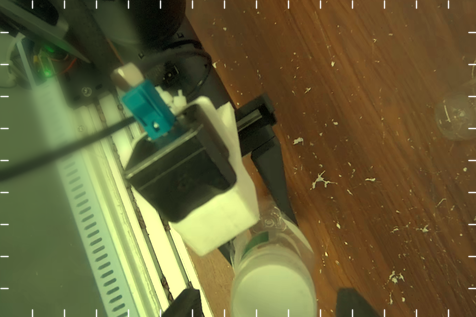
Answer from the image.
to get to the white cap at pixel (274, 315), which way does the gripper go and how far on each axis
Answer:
right: 0.6 cm; down: 1.0 cm; forward: 0.1 cm
